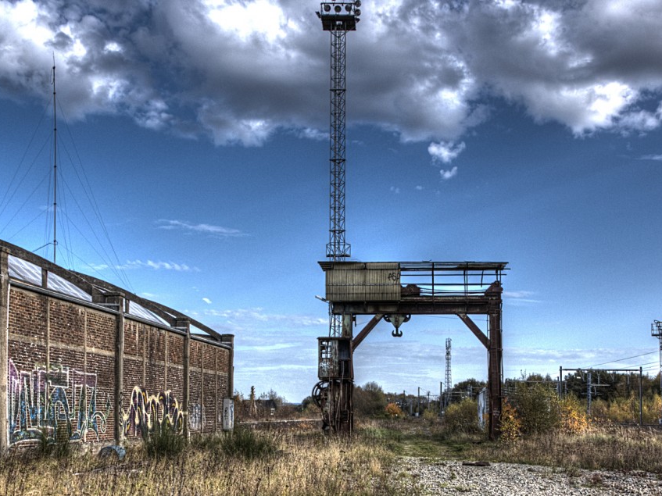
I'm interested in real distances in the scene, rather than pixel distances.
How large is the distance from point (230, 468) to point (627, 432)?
2224 cm

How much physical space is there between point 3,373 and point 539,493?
40.0 feet

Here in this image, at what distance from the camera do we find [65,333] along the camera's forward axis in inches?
843

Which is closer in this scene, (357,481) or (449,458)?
(357,481)

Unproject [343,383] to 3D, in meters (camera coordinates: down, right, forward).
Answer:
(5.64, 0.51, 32.45)

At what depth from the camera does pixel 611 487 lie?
55.2 ft

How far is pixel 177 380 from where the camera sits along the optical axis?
30.7 metres

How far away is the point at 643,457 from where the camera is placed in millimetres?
21566

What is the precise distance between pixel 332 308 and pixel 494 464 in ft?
36.8

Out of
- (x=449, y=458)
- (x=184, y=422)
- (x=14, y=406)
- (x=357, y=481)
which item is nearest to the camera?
(x=357, y=481)

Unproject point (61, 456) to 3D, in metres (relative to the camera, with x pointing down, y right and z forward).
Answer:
(4.83, -6.25, 17.87)

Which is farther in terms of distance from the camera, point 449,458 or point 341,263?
point 341,263

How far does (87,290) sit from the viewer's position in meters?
26.8

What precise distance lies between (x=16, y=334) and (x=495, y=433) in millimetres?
19582

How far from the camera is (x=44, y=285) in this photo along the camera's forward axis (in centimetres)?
2383

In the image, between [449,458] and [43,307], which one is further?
[449,458]

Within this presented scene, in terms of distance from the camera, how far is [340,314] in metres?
32.4

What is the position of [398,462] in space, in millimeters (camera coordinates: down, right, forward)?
(6152, 1939, 22472)

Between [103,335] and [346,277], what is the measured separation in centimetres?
1112

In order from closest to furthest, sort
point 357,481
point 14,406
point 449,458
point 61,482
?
point 61,482, point 357,481, point 14,406, point 449,458

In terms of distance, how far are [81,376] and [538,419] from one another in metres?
18.2

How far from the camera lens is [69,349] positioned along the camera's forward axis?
71.1 ft

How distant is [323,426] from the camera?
3220 cm
